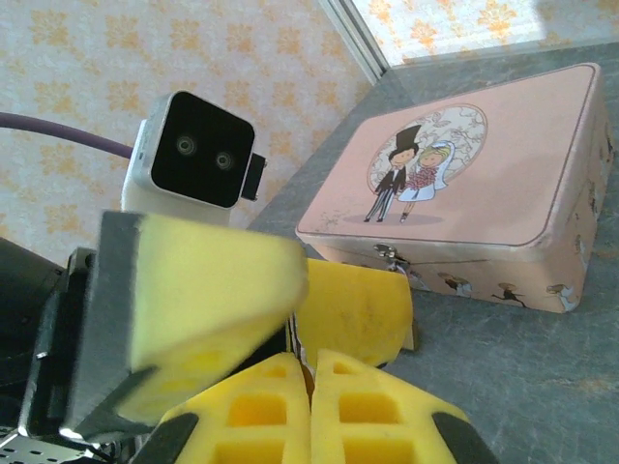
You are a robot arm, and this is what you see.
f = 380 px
Estimate the camera's range to the surface at (90, 118). Use centimetres.
=> It's roughly 59 centimetres from the lens.
What depth would a depth sensor at the camera report for the pink tin seen at (484, 164) (centimetres)?
=> About 29 centimetres.
How distant is the surface at (209, 338) from the pink tin seen at (484, 164) (centimetres)?
=> roughly 27 centimetres
Measure the surface at (586, 120) to the surface at (90, 118), straight line. Use centimetres.
=> Straight line: 64 centimetres.
the camera and the surface at (414, 263) less than 20 centimetres apart?
=> No.
Find the depth of the surface at (202, 348). Use centimetres.
=> That's 8 centimetres.
Can you tell how far the surface at (554, 43) is from the camera (centimetres)?
=> 47 centimetres.
